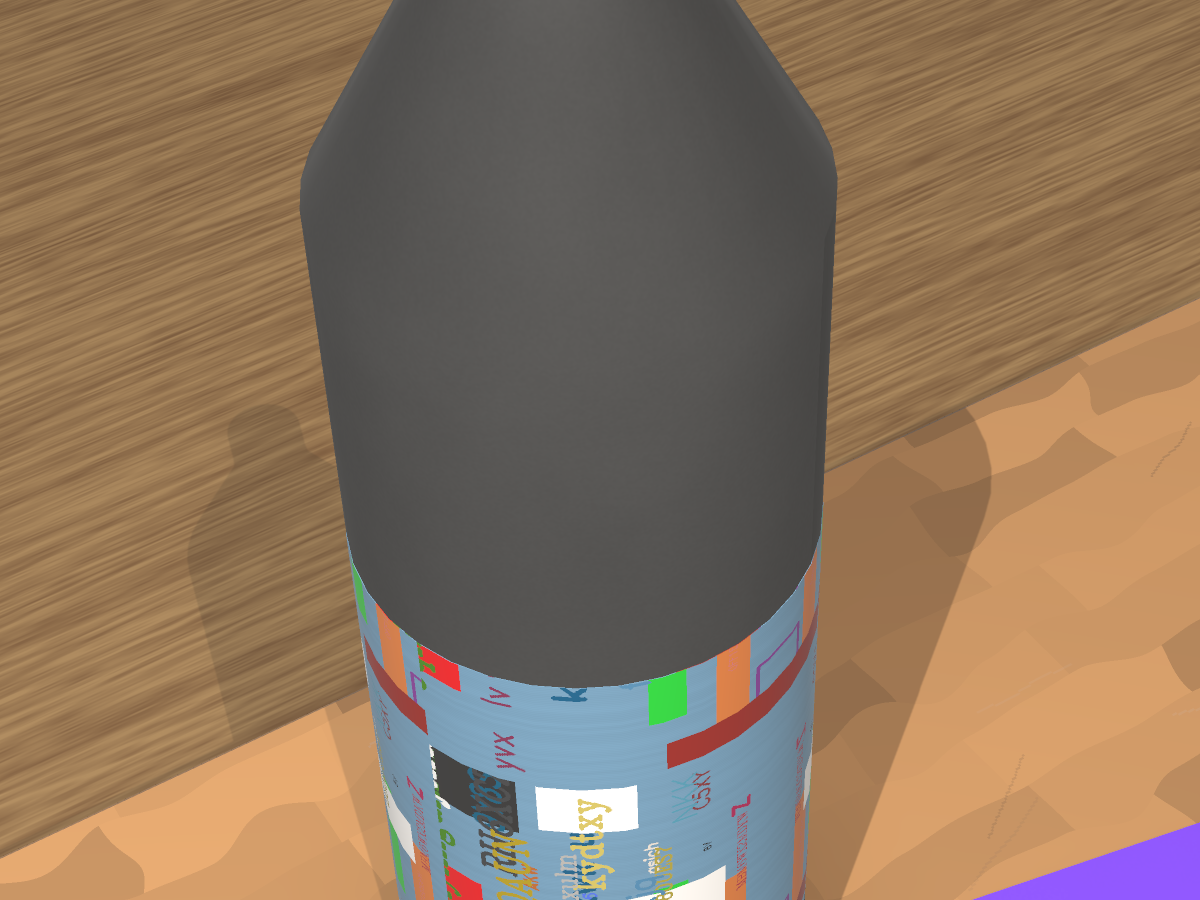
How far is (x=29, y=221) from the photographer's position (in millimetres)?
1900

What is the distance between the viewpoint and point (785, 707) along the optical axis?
1.611ft

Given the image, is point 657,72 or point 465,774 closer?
point 657,72

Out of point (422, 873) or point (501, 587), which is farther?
point (422, 873)

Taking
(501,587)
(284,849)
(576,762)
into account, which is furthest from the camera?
(284,849)

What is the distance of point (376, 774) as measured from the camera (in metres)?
0.639

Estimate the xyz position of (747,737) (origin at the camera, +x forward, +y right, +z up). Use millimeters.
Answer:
(484, 27, -53)

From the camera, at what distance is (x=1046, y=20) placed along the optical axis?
2032 mm

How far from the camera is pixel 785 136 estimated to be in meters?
0.414

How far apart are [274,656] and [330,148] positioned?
47.65 inches

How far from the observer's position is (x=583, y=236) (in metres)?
0.395

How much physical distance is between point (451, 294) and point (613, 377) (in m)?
0.028

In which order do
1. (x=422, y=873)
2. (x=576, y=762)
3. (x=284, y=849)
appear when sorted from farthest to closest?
(x=284, y=849), (x=422, y=873), (x=576, y=762)

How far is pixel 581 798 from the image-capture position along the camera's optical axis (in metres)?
0.479

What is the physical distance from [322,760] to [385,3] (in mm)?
1495

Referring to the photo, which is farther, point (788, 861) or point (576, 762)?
point (788, 861)

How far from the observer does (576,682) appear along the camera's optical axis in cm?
45.5

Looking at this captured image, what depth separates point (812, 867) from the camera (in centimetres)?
61.7

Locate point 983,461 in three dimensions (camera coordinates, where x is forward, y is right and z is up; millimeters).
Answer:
(707, 103, -3)

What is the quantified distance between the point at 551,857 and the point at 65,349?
1.367 meters

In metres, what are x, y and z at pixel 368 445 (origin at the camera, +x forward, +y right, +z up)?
(0.436, -0.038, 0.001)

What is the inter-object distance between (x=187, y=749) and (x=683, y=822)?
3.629 feet

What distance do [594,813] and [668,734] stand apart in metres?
0.024
